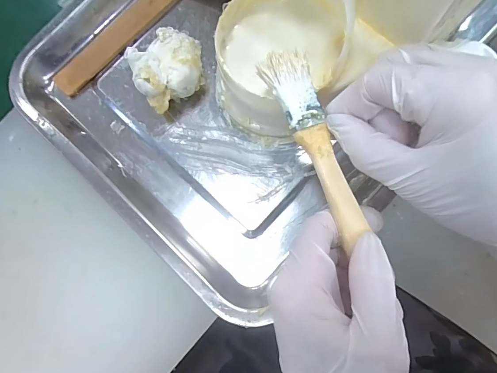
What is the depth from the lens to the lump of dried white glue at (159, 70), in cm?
25.5
